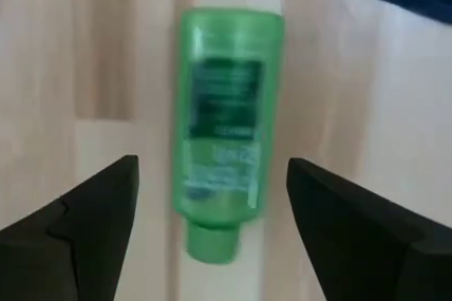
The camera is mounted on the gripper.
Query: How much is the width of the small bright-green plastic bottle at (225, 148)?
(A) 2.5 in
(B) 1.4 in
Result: B
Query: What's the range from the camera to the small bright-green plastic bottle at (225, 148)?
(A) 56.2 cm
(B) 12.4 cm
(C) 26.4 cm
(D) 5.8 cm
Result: B
